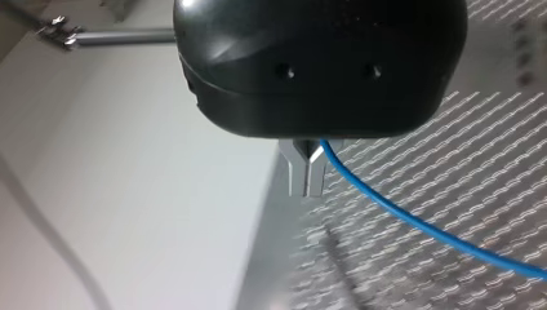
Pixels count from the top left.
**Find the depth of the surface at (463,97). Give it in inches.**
16.7 inches.

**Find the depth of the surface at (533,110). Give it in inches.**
15.5 inches.

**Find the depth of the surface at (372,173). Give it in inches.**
15.8 inches.

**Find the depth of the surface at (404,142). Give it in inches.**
16.2 inches.

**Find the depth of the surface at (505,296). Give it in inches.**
12.1 inches.

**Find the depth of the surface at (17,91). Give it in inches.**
27.8 inches.

